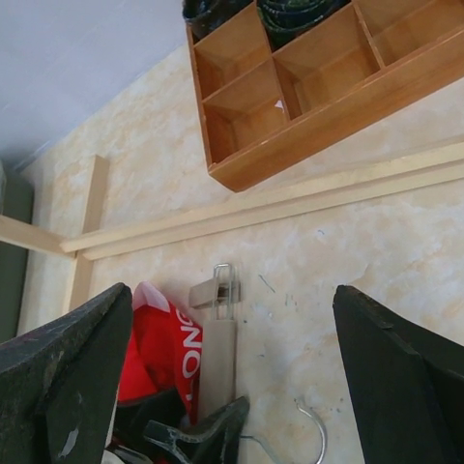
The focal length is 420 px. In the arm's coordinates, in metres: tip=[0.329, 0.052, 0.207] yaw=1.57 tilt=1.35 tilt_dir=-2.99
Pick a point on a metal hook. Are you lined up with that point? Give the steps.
Metal hook: pixel (303, 406)
Spot straight below the gripper: (392, 360)
Gap right in the picture ~ -0.072 m
Gap up in the picture ~ -0.028 m
Picture right, in the arm's axes = (cos(yaw), sin(yaw)) = (cos(1.57), sin(1.57)) = (0.001, 1.000)
Picture up, in the arm's axes = (-sin(yaw), cos(yaw)) = (-1.000, 0.001)
Move = gap right * picture right + gap up * picture up = -0.072 * (0.001, 1.000) + (-0.028) * (-1.000, 0.001) = (0.028, -0.072) m
Target = tip + move = (0.329, 0.052) + (0.028, -0.072) = (0.357, -0.020) m
Length of the move = sqrt(0.028**2 + (-0.072)**2) = 0.077 m
Lined up (within 0.02 m)? 0.077 >= 0.02, so no
